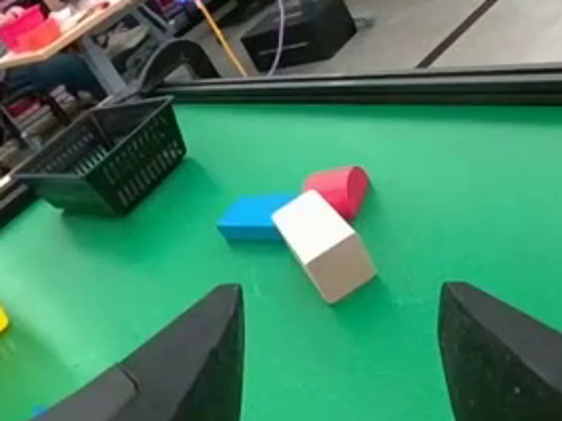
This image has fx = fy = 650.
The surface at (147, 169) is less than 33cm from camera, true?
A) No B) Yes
A

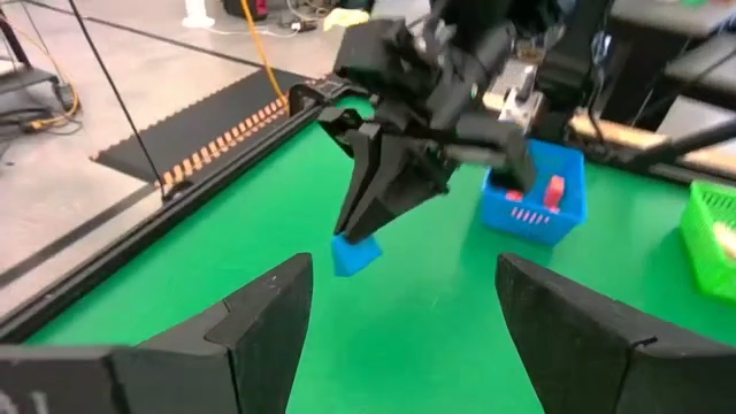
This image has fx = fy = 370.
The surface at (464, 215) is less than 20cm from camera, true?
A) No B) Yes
A

